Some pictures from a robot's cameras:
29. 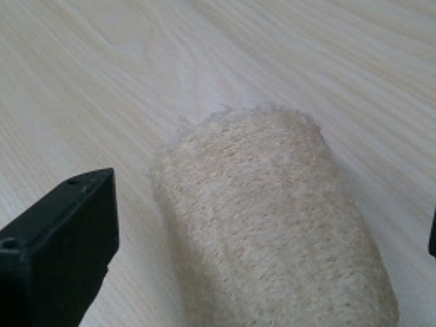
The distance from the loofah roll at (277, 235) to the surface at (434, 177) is 10.8 cm.
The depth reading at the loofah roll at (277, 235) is 9.4 cm.
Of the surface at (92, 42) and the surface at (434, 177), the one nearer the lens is the surface at (434, 177).
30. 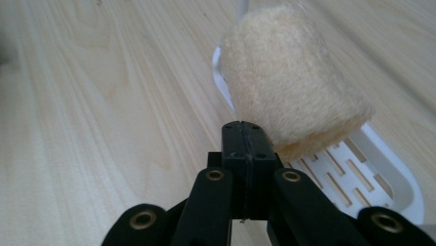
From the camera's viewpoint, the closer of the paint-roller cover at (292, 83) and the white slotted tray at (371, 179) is the paint-roller cover.
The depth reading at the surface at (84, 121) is 16.2 cm.
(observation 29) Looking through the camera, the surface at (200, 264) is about 10.1 cm away.
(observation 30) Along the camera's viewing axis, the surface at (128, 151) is 15.2 cm out.
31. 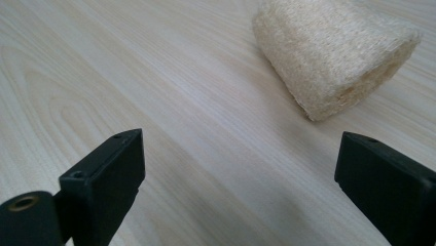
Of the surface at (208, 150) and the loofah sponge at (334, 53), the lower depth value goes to the loofah sponge at (334, 53).
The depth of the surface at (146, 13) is 20.7 cm.
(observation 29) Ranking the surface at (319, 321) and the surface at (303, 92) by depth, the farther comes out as the surface at (303, 92).
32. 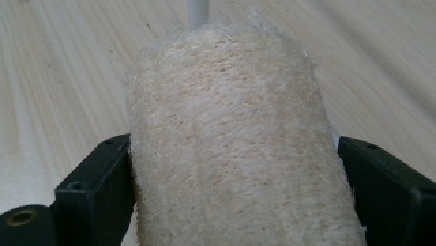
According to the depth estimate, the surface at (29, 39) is 16.7 cm from the camera.
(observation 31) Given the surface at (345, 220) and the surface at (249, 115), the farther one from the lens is the surface at (249, 115).
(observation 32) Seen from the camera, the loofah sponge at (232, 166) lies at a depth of 6.7 cm.
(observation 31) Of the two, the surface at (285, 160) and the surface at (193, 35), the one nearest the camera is the surface at (285, 160).
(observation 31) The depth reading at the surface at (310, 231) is 11.5 cm.
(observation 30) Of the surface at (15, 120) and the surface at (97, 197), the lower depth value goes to the surface at (97, 197).
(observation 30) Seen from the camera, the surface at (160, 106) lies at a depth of 16.7 cm.
